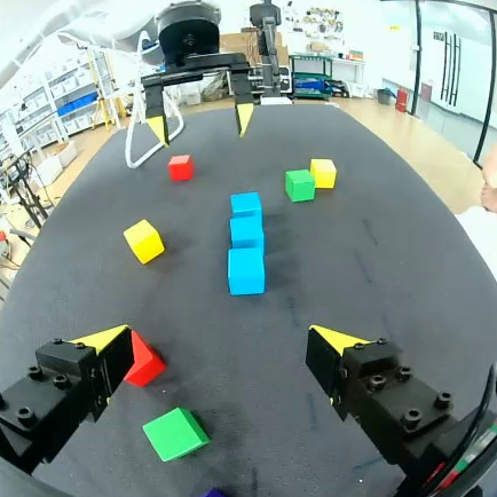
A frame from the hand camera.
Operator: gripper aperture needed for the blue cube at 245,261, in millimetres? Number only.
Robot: 29
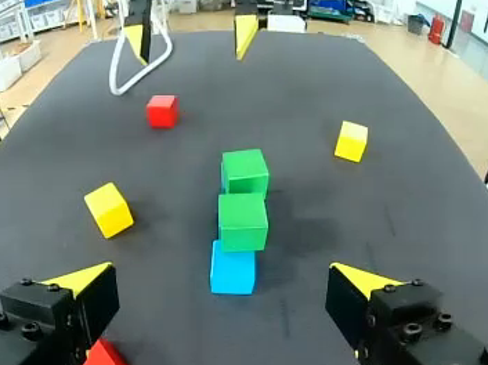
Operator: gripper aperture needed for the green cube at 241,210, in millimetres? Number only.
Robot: 30
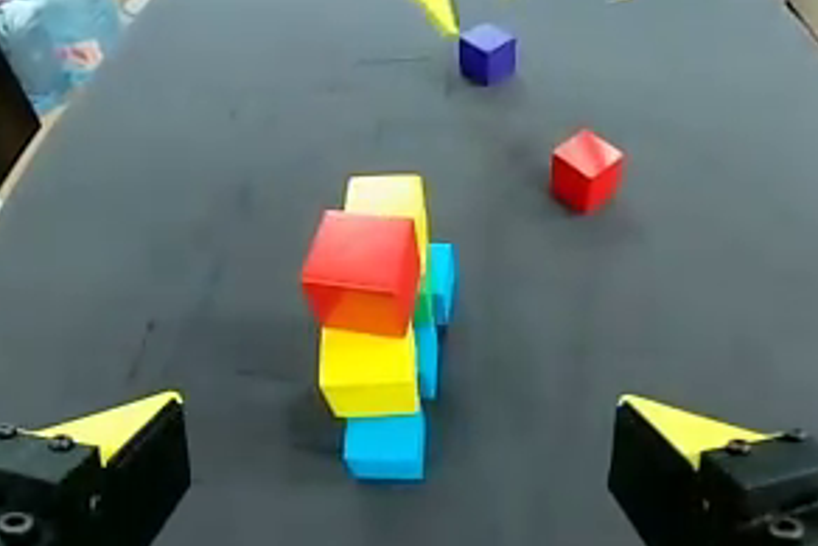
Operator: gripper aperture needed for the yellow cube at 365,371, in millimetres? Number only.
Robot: 31
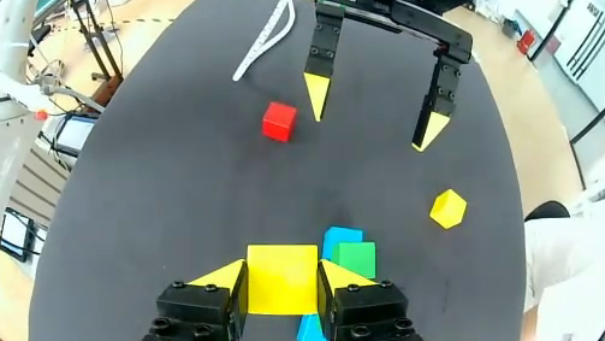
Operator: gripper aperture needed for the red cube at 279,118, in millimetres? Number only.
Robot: 33
